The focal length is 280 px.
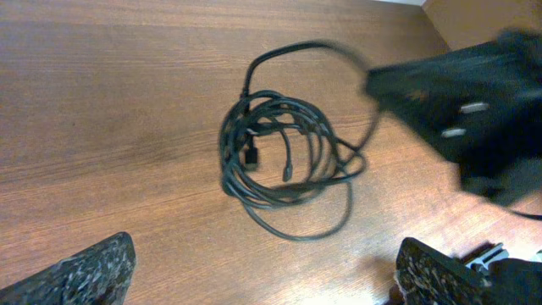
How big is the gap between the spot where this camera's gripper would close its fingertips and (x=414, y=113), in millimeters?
141

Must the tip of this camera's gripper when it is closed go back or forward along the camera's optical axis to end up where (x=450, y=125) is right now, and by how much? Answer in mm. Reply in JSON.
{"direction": "forward", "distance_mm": 78}

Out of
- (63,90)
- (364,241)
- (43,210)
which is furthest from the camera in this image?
(364,241)

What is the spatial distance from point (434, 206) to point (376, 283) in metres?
0.234

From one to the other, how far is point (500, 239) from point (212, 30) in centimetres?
77.3

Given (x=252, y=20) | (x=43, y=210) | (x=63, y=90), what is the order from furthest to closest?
(x=252, y=20) → (x=63, y=90) → (x=43, y=210)

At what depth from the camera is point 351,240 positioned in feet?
1.534

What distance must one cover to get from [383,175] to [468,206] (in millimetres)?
236

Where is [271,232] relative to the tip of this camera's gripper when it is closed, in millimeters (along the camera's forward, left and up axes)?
(327, 0, -89)

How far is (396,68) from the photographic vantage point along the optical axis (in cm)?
17.4

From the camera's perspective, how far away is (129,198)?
372 millimetres

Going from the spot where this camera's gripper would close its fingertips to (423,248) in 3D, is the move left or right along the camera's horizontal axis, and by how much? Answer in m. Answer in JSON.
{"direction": "right", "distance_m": 0.047}

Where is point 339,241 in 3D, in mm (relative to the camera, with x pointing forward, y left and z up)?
(459, -113, -147)

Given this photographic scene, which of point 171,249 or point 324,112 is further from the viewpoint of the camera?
point 324,112

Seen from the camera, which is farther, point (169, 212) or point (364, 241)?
point (364, 241)

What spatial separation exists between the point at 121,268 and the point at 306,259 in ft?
1.234

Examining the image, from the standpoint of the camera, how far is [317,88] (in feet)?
1.957

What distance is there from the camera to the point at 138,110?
0.429 m

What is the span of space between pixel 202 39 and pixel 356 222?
17.85 inches

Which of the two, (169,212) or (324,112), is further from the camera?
(324,112)

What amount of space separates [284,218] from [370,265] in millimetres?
171

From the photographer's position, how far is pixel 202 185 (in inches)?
16.37

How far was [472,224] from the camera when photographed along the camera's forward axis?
592 mm

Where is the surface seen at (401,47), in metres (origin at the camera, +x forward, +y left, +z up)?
(0.804, -0.383, 0.312)

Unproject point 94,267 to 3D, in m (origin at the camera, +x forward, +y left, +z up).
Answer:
(0.073, 0.047, -0.031)

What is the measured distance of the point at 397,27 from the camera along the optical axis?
0.846m

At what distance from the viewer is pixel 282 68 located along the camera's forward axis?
58.5cm
